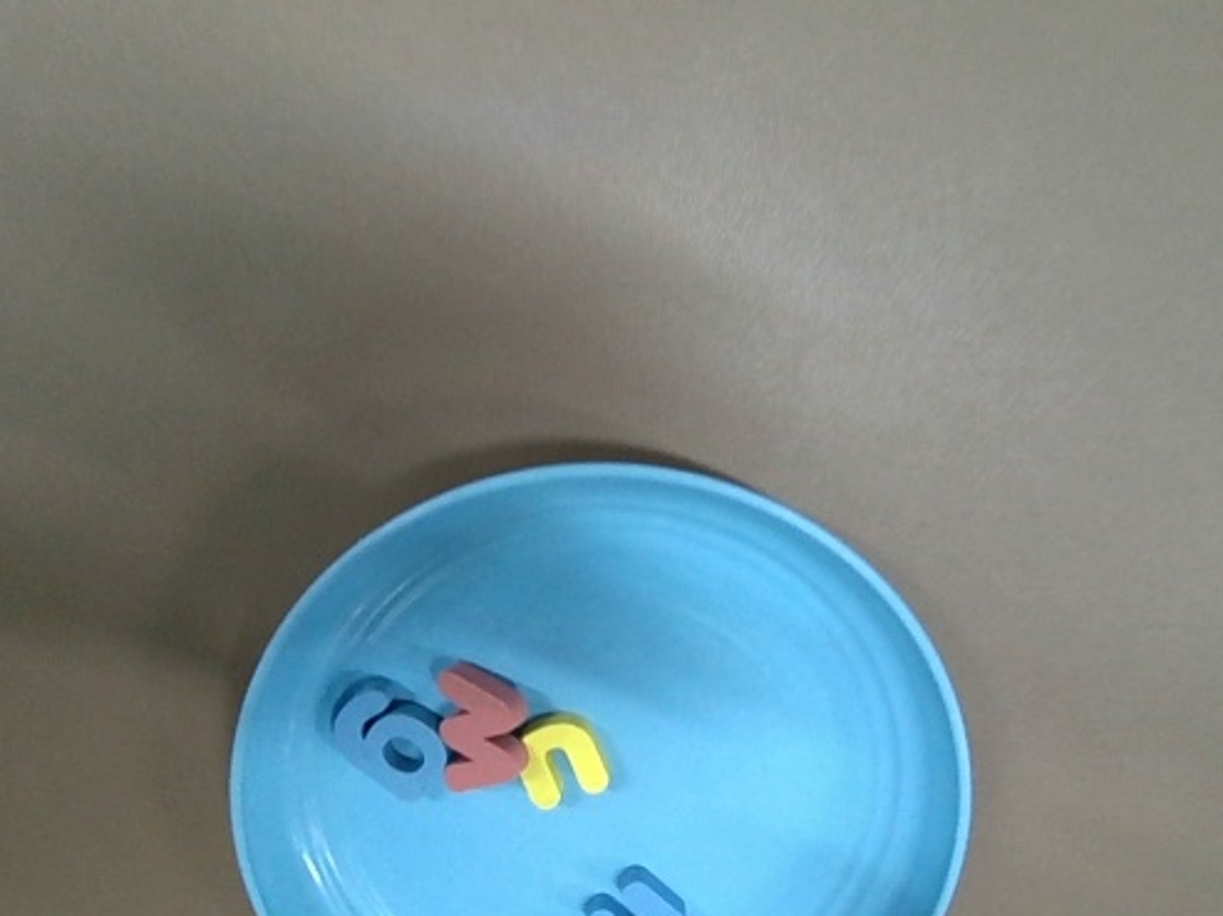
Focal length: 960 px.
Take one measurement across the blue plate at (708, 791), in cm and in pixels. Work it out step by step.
Real span ≈ 19.5 cm
Endpoints: (234, 791), (968, 791)
Span in pixels = 968 - 234 = 734 px
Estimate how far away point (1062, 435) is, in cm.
25.2
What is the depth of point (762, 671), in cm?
26.5
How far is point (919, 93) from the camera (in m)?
0.227
